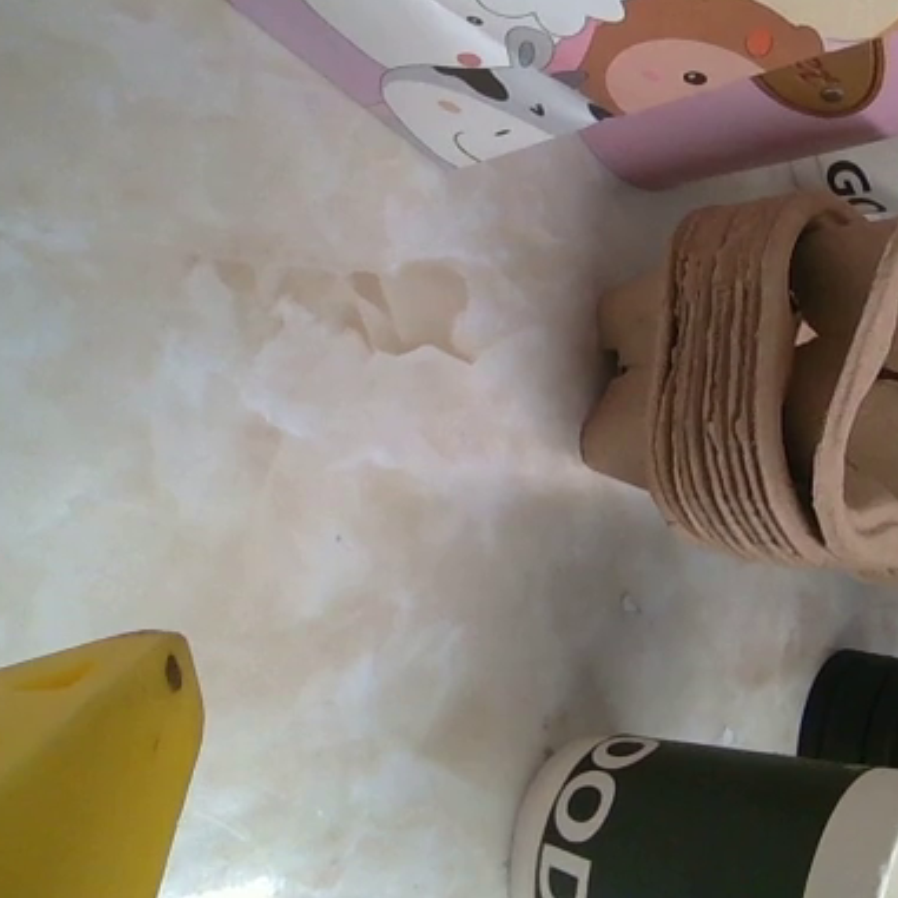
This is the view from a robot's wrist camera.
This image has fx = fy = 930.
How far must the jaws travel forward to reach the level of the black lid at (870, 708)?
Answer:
20.8 cm
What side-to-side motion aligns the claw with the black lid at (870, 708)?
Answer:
Right 12.8 cm
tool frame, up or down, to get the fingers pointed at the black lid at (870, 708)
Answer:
Down
